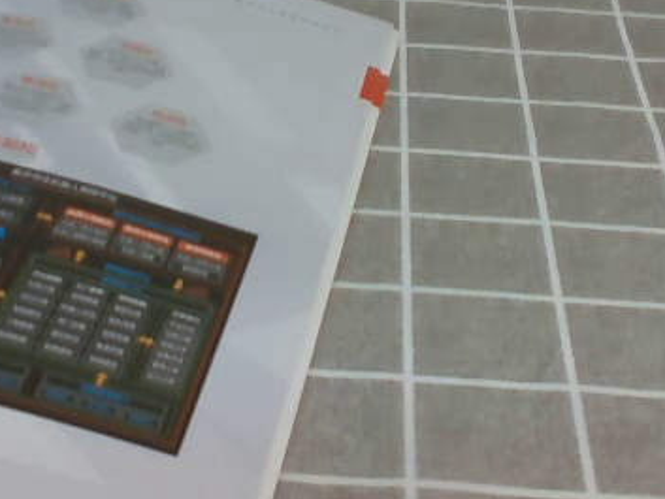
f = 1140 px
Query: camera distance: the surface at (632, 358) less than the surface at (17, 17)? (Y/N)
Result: Y.
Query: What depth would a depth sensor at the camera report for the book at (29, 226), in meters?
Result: Approximately 0.352 metres.
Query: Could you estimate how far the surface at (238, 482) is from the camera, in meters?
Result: Approximately 0.304 metres.
